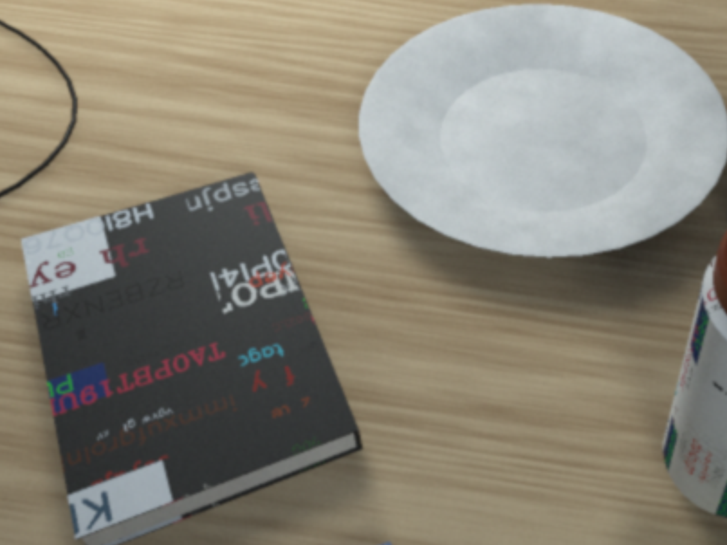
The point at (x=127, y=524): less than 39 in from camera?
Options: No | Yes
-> Yes
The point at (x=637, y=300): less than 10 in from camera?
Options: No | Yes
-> No
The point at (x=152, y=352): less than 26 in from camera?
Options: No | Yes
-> Yes
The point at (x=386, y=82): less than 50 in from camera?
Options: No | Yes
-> Yes
